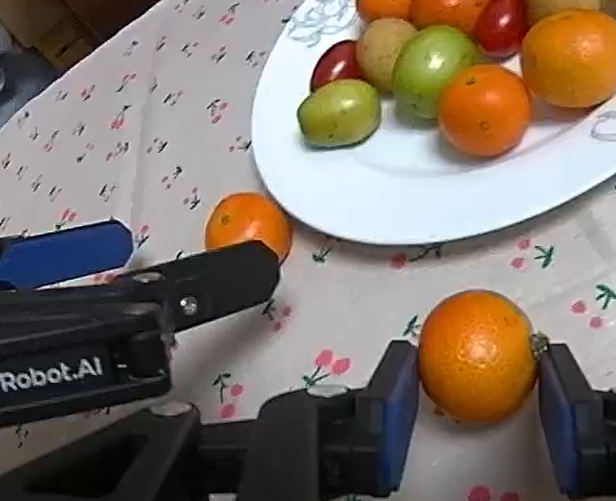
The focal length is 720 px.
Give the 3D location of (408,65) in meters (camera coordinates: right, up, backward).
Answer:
(0.034, 0.064, -0.240)

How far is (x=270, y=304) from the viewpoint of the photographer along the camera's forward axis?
0.261 m

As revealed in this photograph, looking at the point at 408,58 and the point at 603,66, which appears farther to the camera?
the point at 408,58

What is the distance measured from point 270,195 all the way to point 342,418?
0.633 feet

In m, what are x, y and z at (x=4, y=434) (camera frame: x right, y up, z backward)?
(-0.153, -0.090, -0.323)

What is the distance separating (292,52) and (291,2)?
6.9cm

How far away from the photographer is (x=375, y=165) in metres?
0.255

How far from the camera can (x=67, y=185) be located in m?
0.412

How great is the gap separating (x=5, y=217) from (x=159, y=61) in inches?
5.71

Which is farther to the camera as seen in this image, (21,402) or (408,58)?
(408,58)

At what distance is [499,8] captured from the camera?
0.241 meters

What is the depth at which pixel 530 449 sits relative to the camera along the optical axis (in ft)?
0.570

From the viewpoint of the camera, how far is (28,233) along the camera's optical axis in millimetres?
412

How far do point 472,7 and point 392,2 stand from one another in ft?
0.124

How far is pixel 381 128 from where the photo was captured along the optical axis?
0.882 ft

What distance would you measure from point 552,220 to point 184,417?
0.483 ft

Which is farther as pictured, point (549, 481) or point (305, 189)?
point (305, 189)

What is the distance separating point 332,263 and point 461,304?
107 mm

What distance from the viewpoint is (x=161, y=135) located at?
371 mm

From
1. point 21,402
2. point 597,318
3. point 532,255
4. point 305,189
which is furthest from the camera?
point 305,189

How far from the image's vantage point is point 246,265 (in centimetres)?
20.7

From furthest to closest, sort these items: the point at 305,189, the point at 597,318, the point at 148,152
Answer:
the point at 148,152, the point at 305,189, the point at 597,318

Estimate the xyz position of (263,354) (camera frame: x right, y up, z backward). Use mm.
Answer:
(-16, -36, -251)
